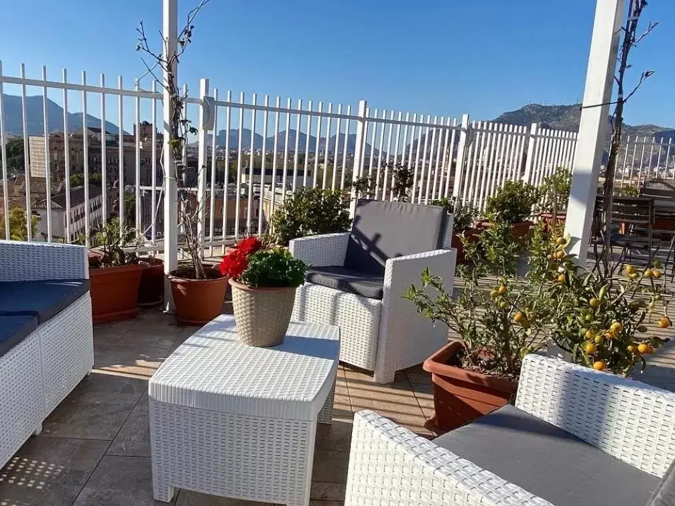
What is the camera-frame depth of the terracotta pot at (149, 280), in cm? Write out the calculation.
Edge pixels: (153, 258), (150, 307)
True size across the view ≈ 38.8 cm
Size in the image = √((153 − 150)² + (307 − 258)²) = 49 px
Focal length ≈ 570 px
Distance from the camera = focal length × true size / size in the image = 570 × 38.8 / 49 = 451.3 cm
